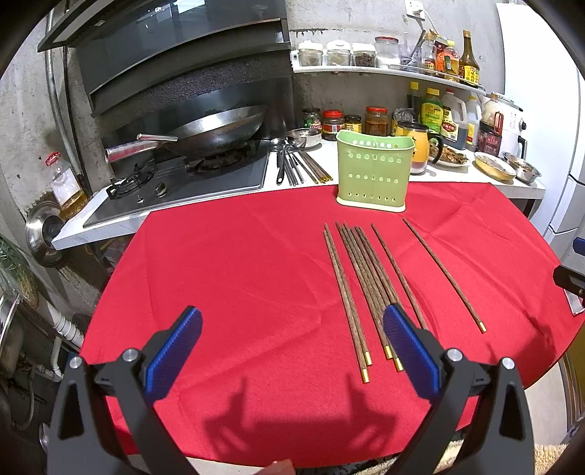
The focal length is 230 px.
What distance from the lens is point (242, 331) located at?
26.1cm

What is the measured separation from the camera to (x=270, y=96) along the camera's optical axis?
700 mm

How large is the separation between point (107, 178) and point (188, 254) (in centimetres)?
98.6

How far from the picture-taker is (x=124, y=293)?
0.318 m

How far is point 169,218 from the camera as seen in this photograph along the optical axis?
47.6 centimetres

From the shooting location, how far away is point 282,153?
0.694m

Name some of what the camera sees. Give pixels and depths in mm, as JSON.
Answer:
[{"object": "red cloth", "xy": [237, 278], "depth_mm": 325}, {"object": "wok", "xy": [215, 130], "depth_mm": 487}, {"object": "white counter", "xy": [475, 179], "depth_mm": 497}, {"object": "green perforated utensil holder", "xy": [374, 171], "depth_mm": 367}]

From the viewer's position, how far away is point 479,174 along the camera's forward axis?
52.3 centimetres

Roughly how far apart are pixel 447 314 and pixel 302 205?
1.084ft

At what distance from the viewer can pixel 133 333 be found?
260 mm

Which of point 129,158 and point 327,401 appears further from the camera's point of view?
point 129,158

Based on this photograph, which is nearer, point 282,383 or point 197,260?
point 282,383

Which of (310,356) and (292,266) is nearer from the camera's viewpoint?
(310,356)

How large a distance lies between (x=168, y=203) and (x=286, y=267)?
15.98 inches

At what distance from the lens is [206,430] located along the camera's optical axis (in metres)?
0.168

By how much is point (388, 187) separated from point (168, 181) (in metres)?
0.659

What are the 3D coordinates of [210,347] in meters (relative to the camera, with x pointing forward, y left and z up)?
(0.246, 0.101, -0.126)

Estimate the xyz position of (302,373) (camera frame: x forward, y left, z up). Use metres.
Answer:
(0.216, -0.011, -0.137)
